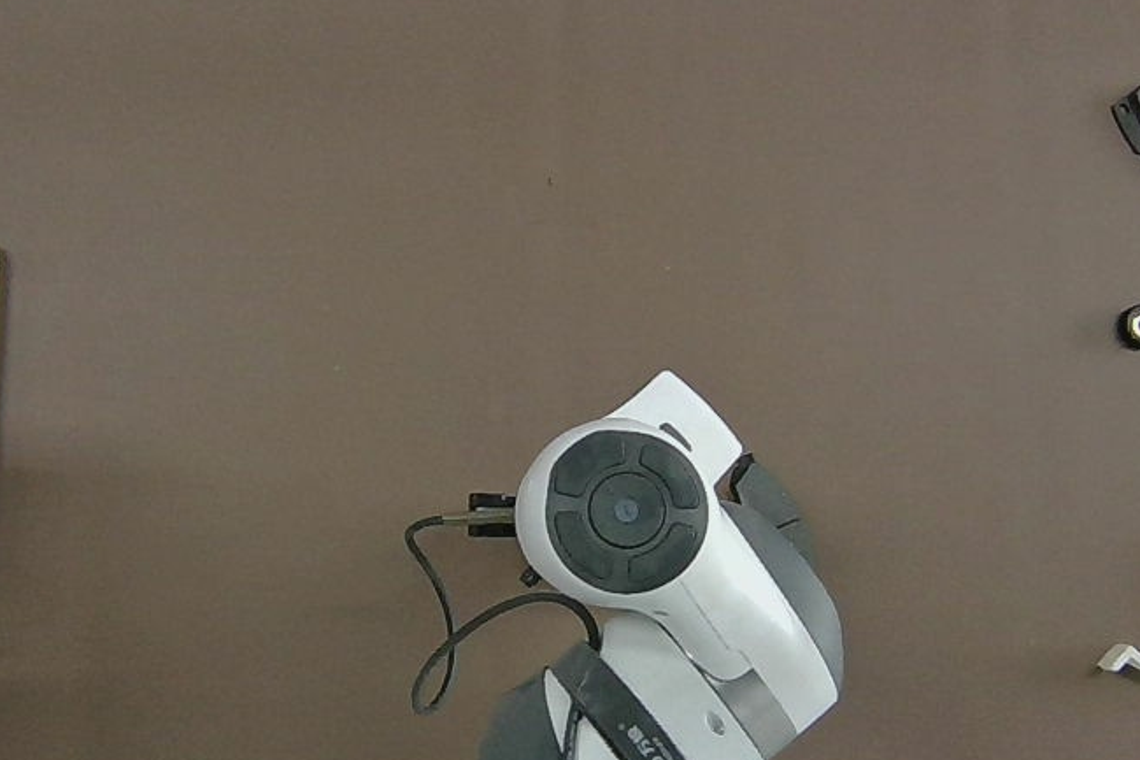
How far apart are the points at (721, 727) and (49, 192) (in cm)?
64.8
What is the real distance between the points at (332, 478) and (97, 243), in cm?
24.8
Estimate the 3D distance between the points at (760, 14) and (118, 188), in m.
0.505
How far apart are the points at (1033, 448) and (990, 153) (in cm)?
22.3
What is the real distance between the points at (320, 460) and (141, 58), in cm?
33.7
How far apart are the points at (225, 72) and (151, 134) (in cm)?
7.3
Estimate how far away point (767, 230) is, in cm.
89.7
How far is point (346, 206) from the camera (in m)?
0.897
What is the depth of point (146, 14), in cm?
92.3
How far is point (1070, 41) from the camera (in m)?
0.924
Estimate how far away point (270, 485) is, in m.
0.868
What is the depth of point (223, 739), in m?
0.849
